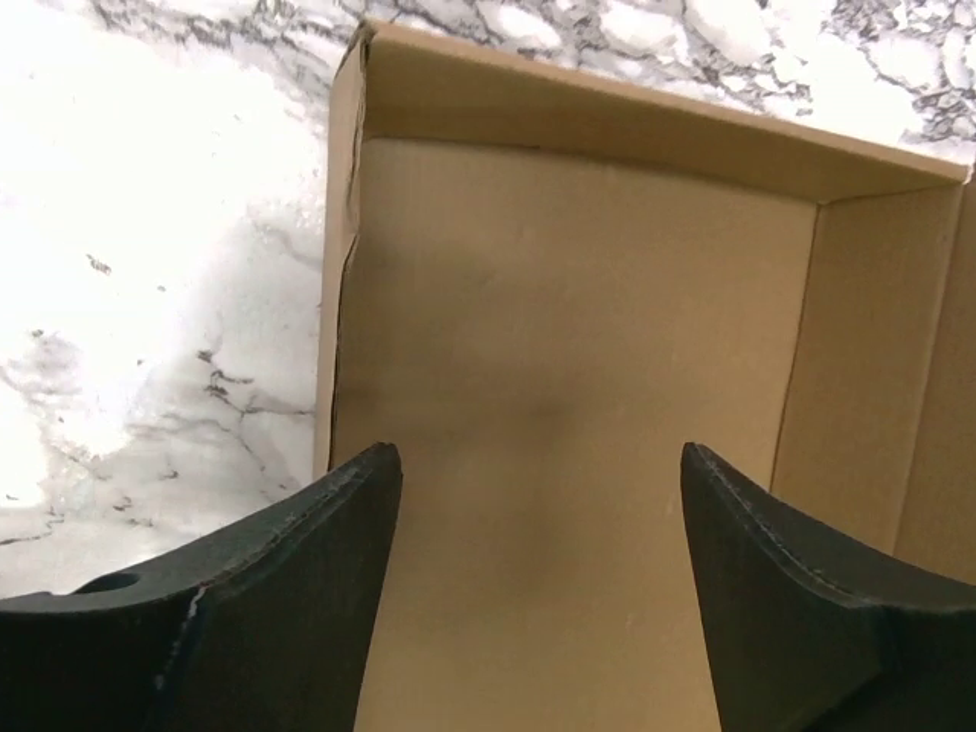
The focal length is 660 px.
what's the side-to-side gap from the fingers to the box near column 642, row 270
I need it in inches. Just the number. Use signs: + is right.
Answer:
1.3
Ignoring left-right and up-down, how far ahead of the fingers along the tool axis is the box? I need it in inches. Just the number.
Answer:
3.7
